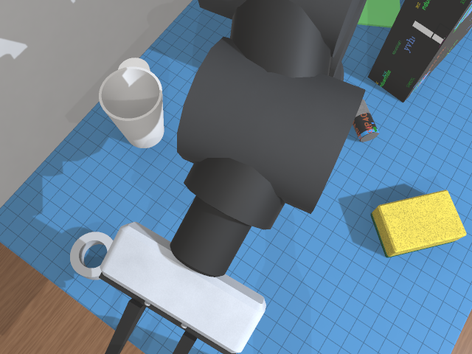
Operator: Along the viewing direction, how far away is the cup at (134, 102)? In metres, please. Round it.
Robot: 0.57 metres.
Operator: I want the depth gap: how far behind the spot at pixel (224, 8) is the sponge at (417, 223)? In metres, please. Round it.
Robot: About 0.18 metres further away.
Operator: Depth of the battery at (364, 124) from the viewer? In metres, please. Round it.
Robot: Maybe 0.57 metres.
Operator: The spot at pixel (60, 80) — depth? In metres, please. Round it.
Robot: Depth: 1.03 metres.
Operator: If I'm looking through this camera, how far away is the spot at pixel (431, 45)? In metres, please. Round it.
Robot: Maybe 0.51 metres.
